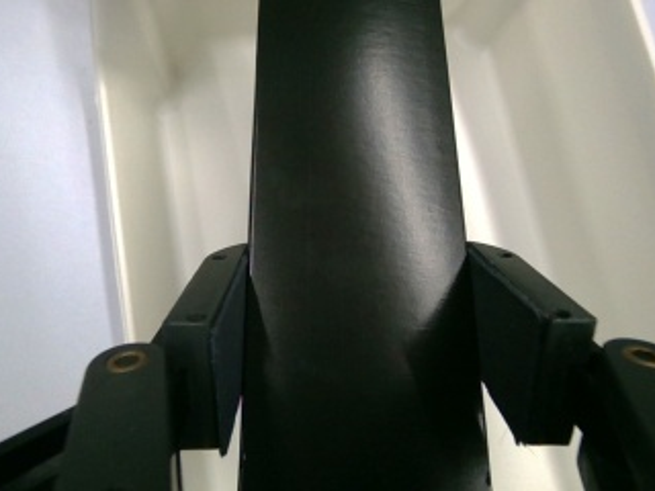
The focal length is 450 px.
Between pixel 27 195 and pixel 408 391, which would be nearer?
pixel 408 391

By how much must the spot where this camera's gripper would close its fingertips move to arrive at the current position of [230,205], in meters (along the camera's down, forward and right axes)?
(-0.025, 0.096, -0.053)

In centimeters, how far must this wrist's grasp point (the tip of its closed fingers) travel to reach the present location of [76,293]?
14.0

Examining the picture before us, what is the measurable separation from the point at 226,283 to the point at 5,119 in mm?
184

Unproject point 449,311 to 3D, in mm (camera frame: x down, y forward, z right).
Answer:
(13, 90, 24)

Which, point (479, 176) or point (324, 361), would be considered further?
point (479, 176)

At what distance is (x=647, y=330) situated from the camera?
0.18 metres

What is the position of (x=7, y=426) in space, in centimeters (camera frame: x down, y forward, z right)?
(7.3, 17.7, -13.0)

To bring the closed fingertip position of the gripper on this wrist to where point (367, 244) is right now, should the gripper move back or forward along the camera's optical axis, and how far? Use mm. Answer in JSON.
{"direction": "back", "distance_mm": 21}

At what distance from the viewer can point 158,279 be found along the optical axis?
189 mm

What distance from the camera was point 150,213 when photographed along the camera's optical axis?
0.19m

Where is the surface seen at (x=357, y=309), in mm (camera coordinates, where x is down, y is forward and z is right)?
(13, 88, 6)

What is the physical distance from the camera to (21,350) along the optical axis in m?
0.18

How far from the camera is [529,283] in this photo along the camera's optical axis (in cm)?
7.9

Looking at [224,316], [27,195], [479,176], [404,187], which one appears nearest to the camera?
[224,316]

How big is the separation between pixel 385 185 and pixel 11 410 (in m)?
0.18

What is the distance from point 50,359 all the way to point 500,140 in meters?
0.24

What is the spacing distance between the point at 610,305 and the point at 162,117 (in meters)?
0.22

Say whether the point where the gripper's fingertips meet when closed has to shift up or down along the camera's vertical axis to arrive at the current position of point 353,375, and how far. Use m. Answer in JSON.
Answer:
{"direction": "down", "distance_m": 0.018}

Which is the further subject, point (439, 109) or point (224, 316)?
point (439, 109)

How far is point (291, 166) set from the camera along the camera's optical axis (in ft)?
0.31

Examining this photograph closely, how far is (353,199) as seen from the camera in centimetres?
9.4

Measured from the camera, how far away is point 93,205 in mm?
198

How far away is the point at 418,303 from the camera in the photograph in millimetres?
89

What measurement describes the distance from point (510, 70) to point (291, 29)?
0.17 m

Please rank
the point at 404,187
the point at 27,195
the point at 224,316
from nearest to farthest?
the point at 224,316 < the point at 404,187 < the point at 27,195

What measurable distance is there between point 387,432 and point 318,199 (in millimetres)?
48
